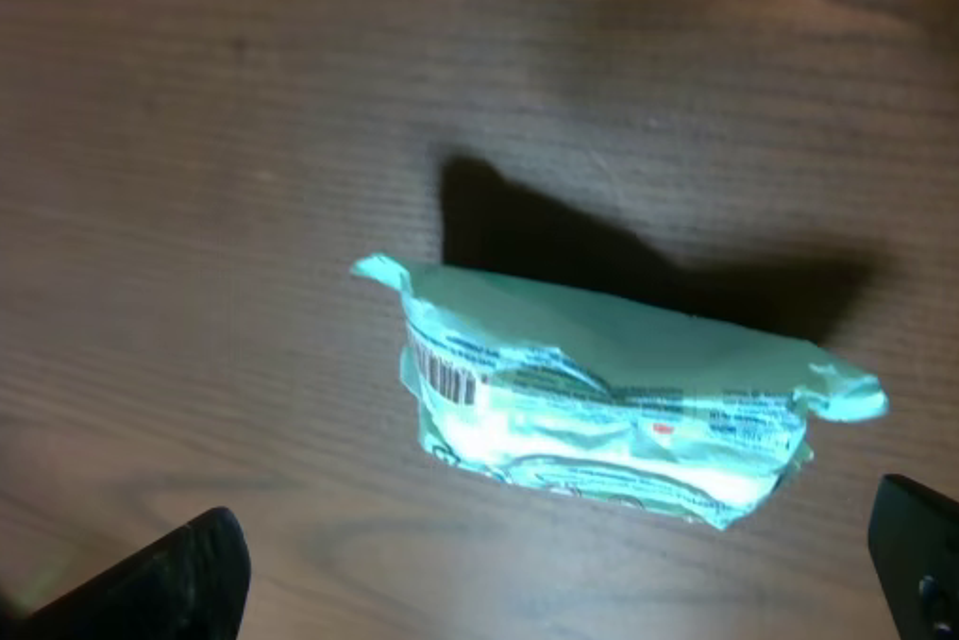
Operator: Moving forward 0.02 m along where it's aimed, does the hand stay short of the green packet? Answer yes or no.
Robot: Yes.
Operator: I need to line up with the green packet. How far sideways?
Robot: Right 0.016 m.
